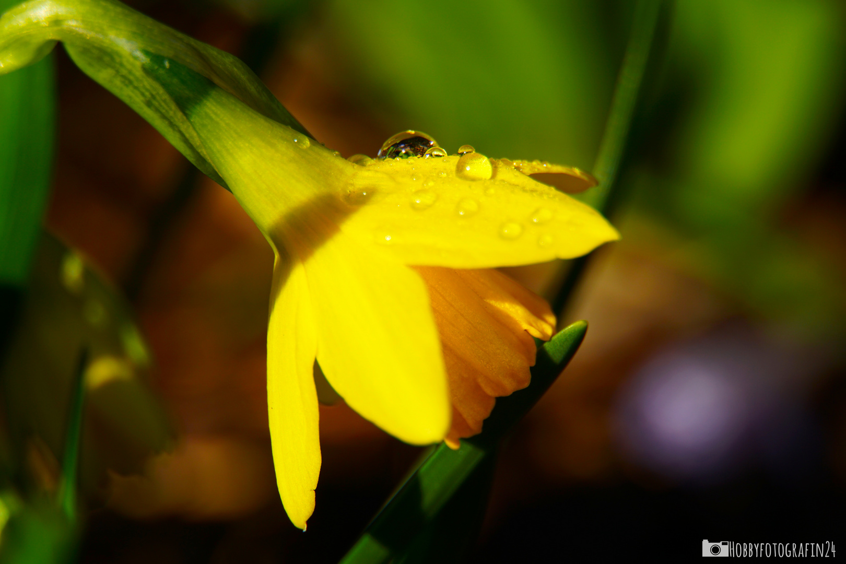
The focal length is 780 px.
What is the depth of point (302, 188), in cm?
7.0
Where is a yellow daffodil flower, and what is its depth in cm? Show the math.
Pixel: (378, 279)
Edge pixels: (219, 90), (490, 408)
Apparent span = sqrt((490 - 219)^2 + (408 - 90)^2) = 418 px
Actual span: about 3.4 cm
Depth = focal length * actual span / apparent span = 780 * 3.4 / 418 = 6.3 cm
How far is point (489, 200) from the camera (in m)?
0.063
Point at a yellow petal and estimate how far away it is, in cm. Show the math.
Pixel: (470, 214)
Edge pixels: (351, 188), (618, 234)
Apparent span = sqrt((618 - 351)^2 + (234 - 188)^2) = 271 px
Actual span: about 2.2 cm
Depth = focal length * actual span / apparent span = 780 * 2.2 / 271 = 6.3 cm
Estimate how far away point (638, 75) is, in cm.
8.3
